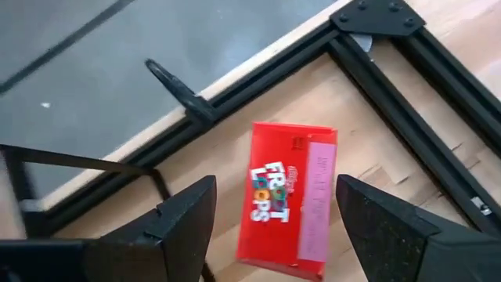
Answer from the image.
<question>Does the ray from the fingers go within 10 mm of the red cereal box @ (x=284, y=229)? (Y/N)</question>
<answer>N.</answer>
